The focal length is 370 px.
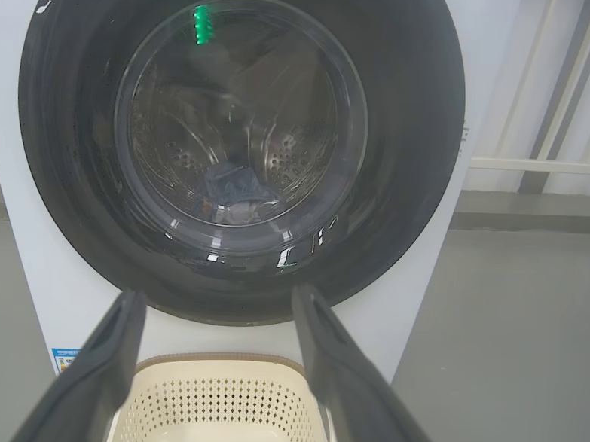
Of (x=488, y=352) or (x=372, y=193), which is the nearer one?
(x=372, y=193)

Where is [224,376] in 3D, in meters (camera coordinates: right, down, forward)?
(-0.105, 0.239, 0.545)

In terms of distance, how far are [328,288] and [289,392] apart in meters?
0.197

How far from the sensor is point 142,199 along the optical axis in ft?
1.439

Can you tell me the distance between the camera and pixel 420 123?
41.3 centimetres

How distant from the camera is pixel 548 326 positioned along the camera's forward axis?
933 mm

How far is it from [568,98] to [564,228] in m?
0.459

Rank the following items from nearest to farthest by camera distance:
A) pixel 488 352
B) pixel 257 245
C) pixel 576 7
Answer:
pixel 257 245 < pixel 488 352 < pixel 576 7

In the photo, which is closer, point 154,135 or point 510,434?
point 154,135

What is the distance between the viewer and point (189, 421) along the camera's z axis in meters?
0.553

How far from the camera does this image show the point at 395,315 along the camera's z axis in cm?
57.5

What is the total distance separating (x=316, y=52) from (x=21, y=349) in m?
0.735

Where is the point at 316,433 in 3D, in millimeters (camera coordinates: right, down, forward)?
(28, 276, 476)

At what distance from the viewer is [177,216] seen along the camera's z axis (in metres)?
0.469

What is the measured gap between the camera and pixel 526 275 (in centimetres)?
115.2

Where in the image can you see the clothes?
[233, 186]

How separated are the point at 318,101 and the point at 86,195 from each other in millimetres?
289

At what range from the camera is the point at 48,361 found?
1.965ft

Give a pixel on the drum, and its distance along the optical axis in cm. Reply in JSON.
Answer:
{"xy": [166, 147], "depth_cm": 44.0}
